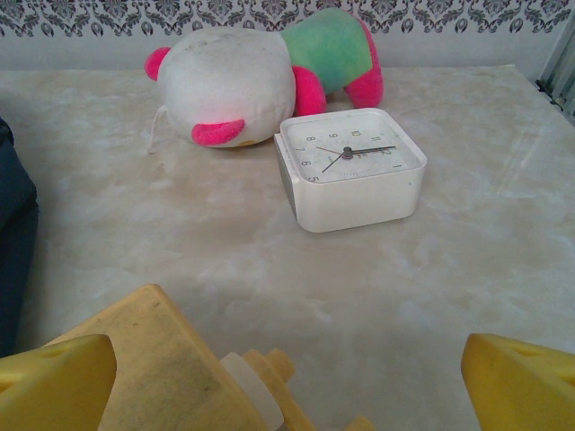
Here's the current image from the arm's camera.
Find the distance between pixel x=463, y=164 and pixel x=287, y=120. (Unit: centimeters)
I'd say 14.7 cm.

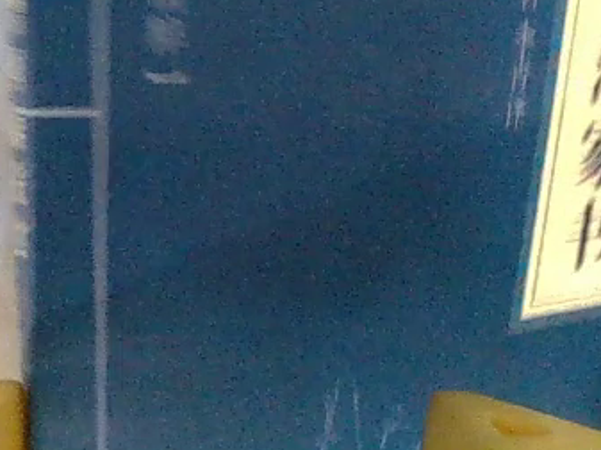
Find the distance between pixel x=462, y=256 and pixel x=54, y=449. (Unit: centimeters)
I'd say 6.9 cm.

